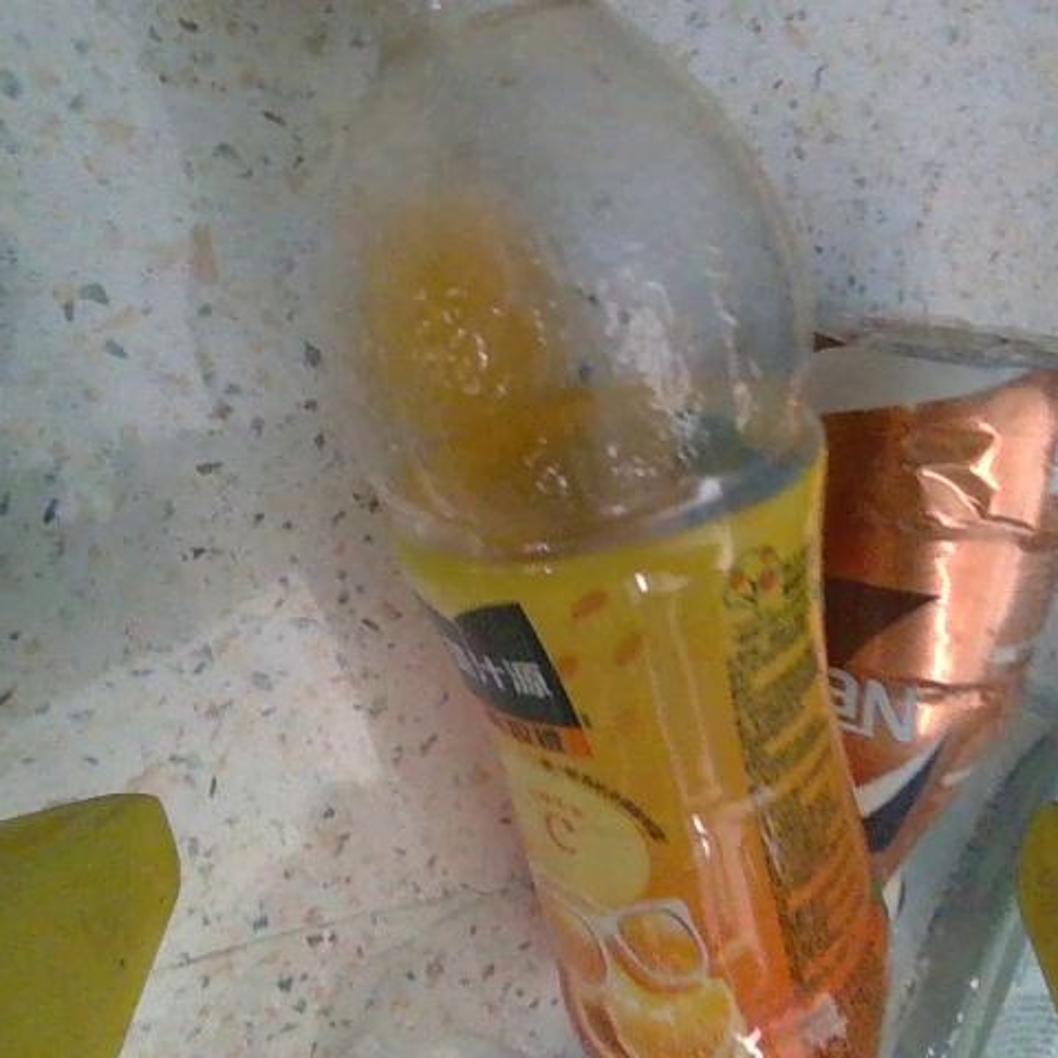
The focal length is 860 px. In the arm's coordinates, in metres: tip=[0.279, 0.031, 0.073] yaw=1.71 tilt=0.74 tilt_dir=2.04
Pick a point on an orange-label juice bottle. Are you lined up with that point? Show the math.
Orange-label juice bottle: pixel (605, 660)
Where the gripper would land if it went straight down: (344, 666)
Error right in the picture ≈ 0.010 m
Error up in the picture ≈ 0.015 m
Picture right, in the arm's axes = (cos(yaw), sin(yaw)) = (cos(1.71), sin(1.71)) = (-0.139, 0.990)
Picture up, in the arm's axes = (-sin(yaw), cos(yaw)) = (-0.990, -0.139)
Move = error right × picture right + error up × picture up = 0.010 × (-0.139, 0.990) + 0.015 × (-0.990, -0.139) = (-0.016, 0.008) m
Target = tip + move = (0.279, 0.031) + (-0.016, 0.008) = (0.263, 0.039) m
Length of the move = √((-0.016)² + 0.008²) = 0.018 m
Lined up (within 0.02 m)? 0.018 < 0.02, so yes
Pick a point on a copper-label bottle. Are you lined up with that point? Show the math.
Copper-label bottle: pixel (955, 576)
Where the gripper would land if it went straight down: (344, 666)
Error right in the picture ≈ 0.092 m
Error up in the picture ≈ 0.009 m
Picture right, in the arm's axes = (cos(yaw), sin(yaw)) = (cos(1.71), sin(1.71)) = (-0.139, 0.990)
Picture up, in the arm's axes = (-sin(yaw), cos(yaw)) = (-0.990, -0.139)
Move = error right × picture right + error up × picture up = 0.092 × (-0.139, 0.990) + 0.009 × (-0.990, -0.139) = (-0.022, 0.090) m
Target = tip + move = (0.279, 0.031) + (-0.022, 0.090) = (0.257, 0.121) m
Length of the move = √((-0.022)² + 0.090²) = 0.093 m
Lined up (within 0.02 m)? 0.093 ≥ 0.02, so no
